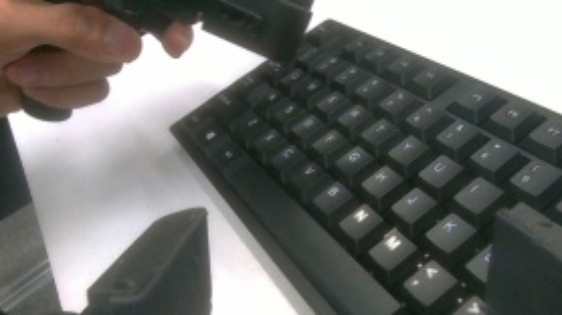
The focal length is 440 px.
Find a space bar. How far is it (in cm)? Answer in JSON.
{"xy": [364, 303], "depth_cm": 15.2}
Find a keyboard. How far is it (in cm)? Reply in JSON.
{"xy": [366, 152], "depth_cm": 19.5}
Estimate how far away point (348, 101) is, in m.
0.222
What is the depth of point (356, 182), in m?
0.190
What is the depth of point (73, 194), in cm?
27.7
